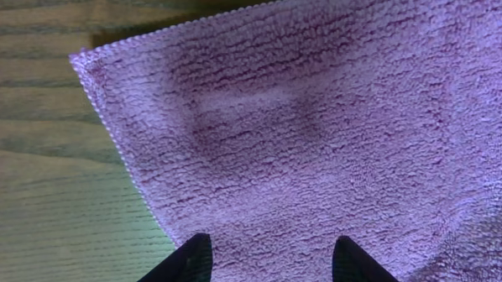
The whole cloth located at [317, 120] is the target. How far do I shift sideways and vertically to align (millimetres)? Right 23 millimeters, then up 28 millimeters.
Camera-to-whole cloth range (millimetres)? 129 millimeters.
